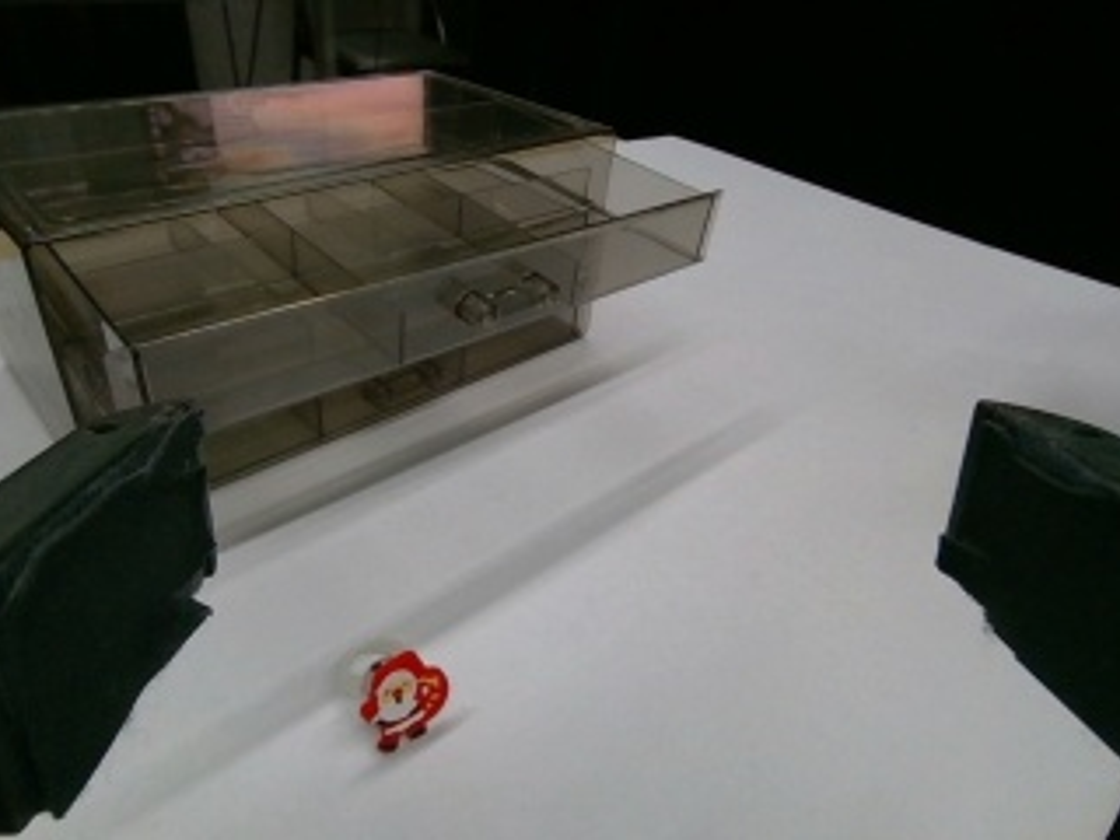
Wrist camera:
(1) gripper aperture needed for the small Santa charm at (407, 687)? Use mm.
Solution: 22
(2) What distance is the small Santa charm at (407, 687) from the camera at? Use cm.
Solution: 19.9
